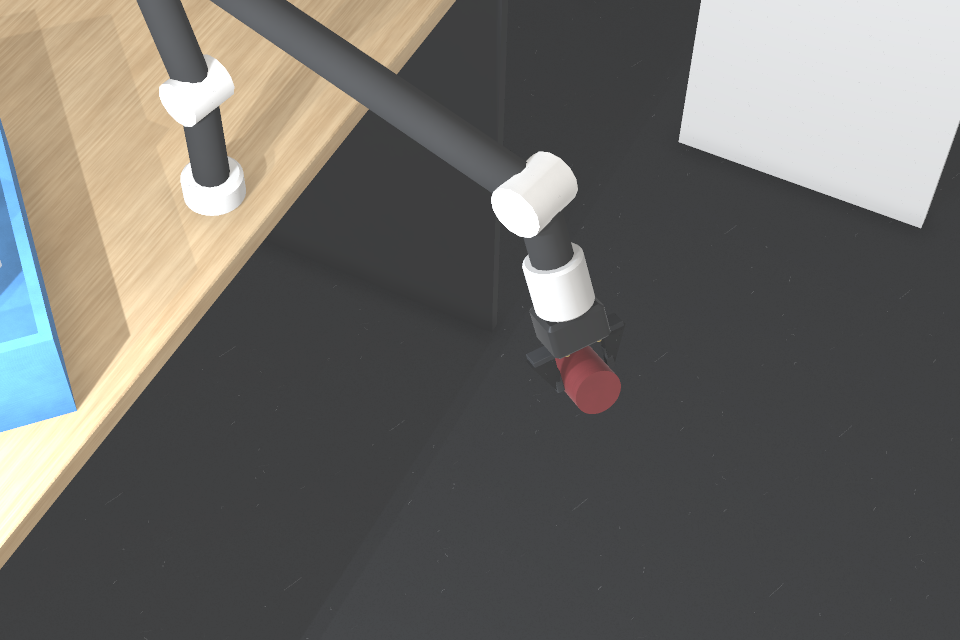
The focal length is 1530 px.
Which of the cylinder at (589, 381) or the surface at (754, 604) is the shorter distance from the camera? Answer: the cylinder at (589, 381)
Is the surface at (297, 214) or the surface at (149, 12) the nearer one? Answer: the surface at (149, 12)
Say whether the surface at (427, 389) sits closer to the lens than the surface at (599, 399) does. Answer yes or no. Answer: no
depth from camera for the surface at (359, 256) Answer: 2.77 meters
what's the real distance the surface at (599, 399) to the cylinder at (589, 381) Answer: 0.03 meters
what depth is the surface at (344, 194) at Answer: 2.65 meters
